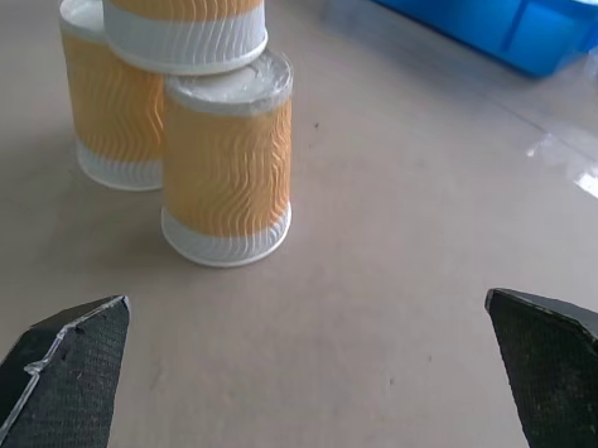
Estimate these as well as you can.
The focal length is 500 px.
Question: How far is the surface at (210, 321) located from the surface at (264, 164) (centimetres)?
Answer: Just about 7.4 cm.

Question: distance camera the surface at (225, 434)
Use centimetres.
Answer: I'd estimate 18.7 cm.

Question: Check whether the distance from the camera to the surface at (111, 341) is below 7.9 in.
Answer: yes

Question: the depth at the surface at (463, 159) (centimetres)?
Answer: Its depth is about 32.6 cm.

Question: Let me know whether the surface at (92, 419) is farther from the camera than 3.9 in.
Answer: no

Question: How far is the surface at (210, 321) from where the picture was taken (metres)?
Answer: I'd estimate 0.221 m.

